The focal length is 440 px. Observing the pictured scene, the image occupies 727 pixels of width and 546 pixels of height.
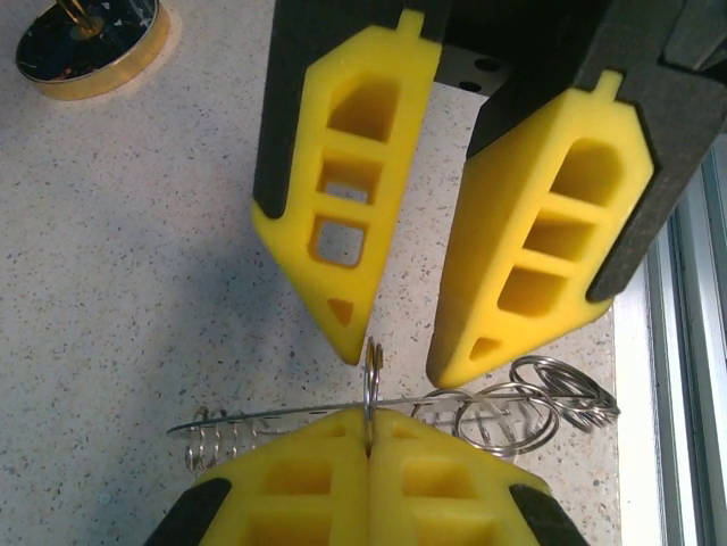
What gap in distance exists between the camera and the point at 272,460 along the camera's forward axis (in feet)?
0.231

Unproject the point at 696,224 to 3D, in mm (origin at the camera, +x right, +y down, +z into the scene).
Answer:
(208, -30, 273)

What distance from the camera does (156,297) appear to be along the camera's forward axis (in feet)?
1.033

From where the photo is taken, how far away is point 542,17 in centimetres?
8.5

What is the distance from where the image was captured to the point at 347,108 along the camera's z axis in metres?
0.078

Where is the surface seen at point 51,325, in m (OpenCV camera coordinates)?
(-0.228, 0.039, 0.319)

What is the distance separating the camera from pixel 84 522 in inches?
10.10

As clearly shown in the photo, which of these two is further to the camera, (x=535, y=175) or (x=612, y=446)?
(x=612, y=446)

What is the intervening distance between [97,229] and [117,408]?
0.496 feet

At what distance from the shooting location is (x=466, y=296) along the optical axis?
0.296 feet

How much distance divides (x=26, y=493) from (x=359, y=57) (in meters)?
0.334

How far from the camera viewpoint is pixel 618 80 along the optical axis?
6.8 centimetres

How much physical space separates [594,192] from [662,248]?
0.801ft

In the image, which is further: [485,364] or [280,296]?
[280,296]

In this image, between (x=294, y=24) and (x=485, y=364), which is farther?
(x=485, y=364)

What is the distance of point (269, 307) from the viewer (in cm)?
29.7

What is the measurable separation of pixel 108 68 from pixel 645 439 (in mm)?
511
